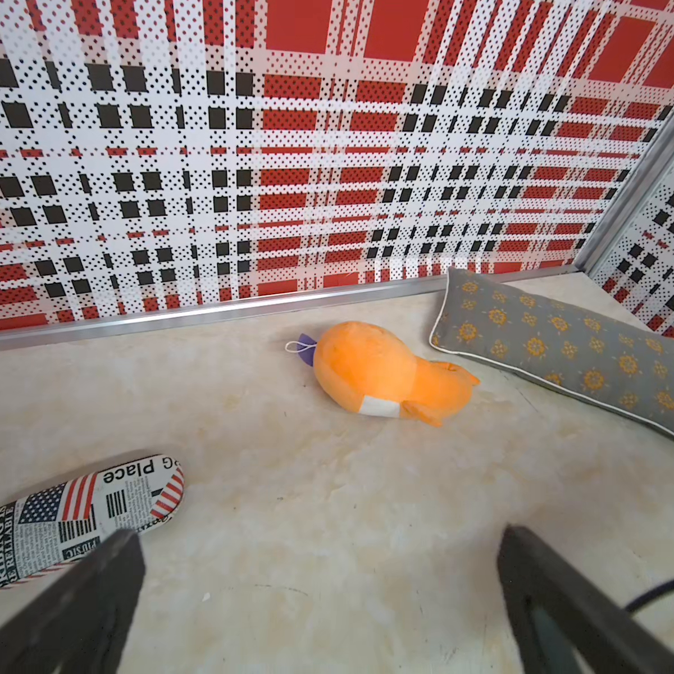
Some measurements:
Question: Horizontal alignment with the orange plush whale requires moving which way, left or right?
Answer: Right.

Question: How far is the orange plush whale in front of your fingers, counting only the direction they point?
Answer: 11.1 inches.

